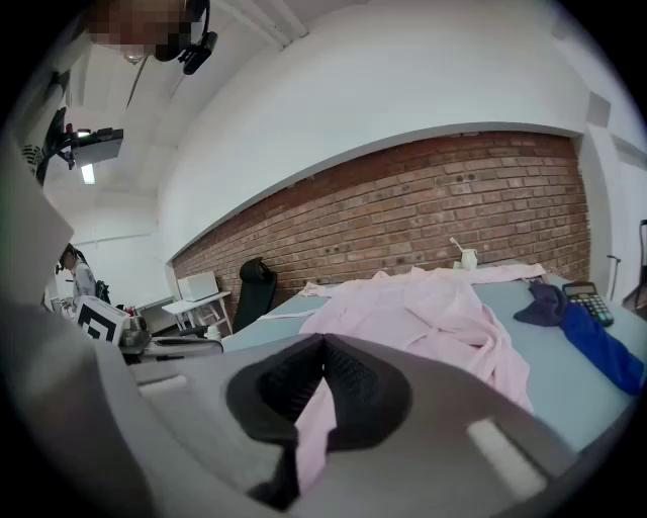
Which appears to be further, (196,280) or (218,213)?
(196,280)

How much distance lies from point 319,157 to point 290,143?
22.2 centimetres

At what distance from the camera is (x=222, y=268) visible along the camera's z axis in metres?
1.434

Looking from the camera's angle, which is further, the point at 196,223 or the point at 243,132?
the point at 196,223

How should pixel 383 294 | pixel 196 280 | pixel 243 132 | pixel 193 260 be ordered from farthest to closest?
pixel 193 260 → pixel 196 280 → pixel 243 132 → pixel 383 294

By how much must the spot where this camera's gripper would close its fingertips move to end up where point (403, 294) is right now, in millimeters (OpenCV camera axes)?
(297, 79, 414)

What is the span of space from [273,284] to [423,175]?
1015mm

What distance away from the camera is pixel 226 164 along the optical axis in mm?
959

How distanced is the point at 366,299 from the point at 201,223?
5.326 feet

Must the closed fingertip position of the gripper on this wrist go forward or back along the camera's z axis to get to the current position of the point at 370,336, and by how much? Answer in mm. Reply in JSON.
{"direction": "forward", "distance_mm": 243}

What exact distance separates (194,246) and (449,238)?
102.77 inches

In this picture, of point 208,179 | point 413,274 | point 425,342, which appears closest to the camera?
point 425,342

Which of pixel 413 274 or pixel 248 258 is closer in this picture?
pixel 413 274

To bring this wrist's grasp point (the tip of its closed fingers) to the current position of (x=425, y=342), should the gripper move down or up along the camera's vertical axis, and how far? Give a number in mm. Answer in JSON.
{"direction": "down", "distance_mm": 125}

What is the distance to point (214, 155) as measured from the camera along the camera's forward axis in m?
1.001

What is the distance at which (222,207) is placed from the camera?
1.064m

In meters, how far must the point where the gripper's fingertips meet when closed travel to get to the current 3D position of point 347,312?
0.401

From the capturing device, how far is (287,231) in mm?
1006

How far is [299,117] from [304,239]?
72.9 cm

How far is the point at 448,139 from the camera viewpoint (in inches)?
20.76

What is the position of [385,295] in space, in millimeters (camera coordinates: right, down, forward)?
(233, 142, 560)

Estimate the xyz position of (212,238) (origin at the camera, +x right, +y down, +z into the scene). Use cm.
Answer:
(-123.0, -22.9, 143.7)

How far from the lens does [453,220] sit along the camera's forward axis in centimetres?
60.7

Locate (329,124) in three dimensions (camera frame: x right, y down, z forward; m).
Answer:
(0.018, -0.682, 0.626)

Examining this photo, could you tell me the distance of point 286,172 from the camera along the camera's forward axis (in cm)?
77.8

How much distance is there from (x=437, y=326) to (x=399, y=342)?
0.326 ft

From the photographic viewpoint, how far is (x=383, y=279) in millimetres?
744
